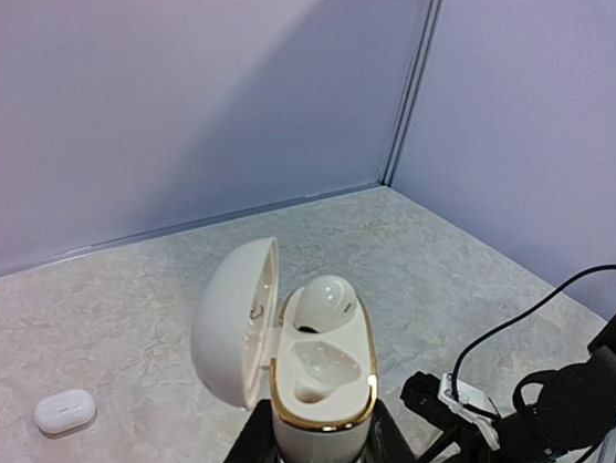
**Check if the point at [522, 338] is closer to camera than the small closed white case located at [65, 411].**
no

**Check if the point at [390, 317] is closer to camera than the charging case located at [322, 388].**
no

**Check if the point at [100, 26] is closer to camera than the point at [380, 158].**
yes

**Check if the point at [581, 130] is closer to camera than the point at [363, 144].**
yes

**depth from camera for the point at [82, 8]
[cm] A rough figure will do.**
37 cm

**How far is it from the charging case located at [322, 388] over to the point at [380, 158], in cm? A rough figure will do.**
98 cm

